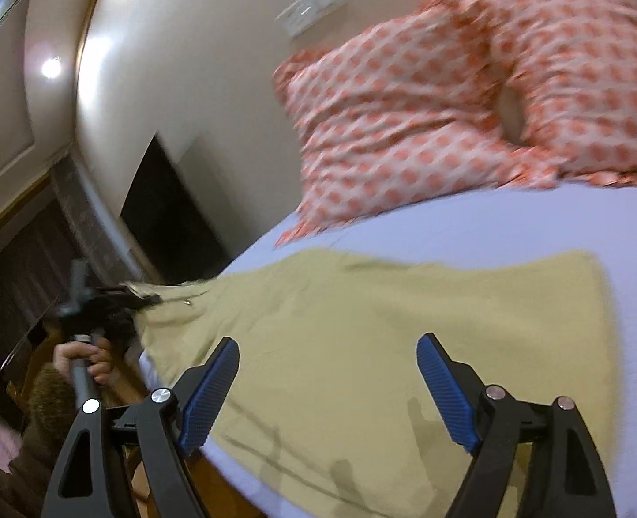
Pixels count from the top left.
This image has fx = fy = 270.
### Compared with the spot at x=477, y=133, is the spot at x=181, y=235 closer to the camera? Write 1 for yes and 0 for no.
0

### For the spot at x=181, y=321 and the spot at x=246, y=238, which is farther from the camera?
the spot at x=246, y=238

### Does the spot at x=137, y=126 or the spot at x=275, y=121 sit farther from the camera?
the spot at x=137, y=126

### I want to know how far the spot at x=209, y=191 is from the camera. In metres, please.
1.056 m

